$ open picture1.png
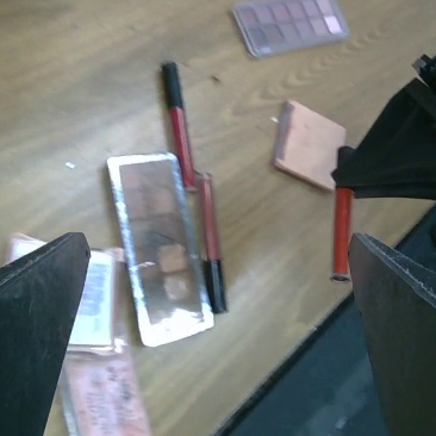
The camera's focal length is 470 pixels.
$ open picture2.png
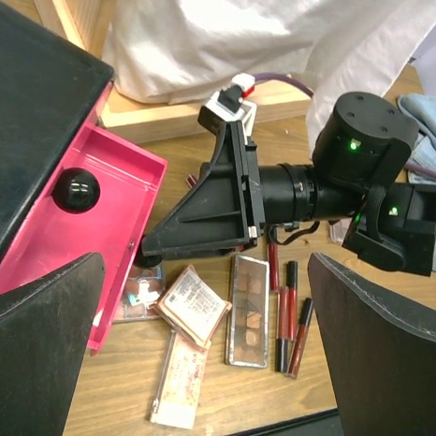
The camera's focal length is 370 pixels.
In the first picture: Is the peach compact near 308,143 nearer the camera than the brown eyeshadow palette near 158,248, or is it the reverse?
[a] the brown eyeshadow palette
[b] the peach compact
a
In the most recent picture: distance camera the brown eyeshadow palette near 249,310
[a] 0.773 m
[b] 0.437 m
b
